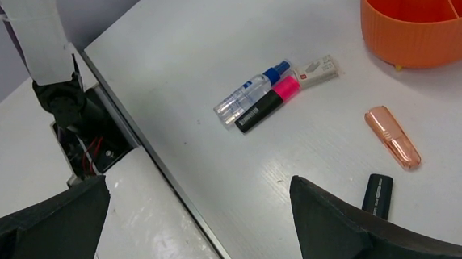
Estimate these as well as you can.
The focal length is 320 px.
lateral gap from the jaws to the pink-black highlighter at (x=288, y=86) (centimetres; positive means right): +11
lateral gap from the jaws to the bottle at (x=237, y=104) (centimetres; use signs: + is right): +4
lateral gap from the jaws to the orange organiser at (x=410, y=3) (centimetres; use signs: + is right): +23
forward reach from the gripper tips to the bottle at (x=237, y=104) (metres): 0.26
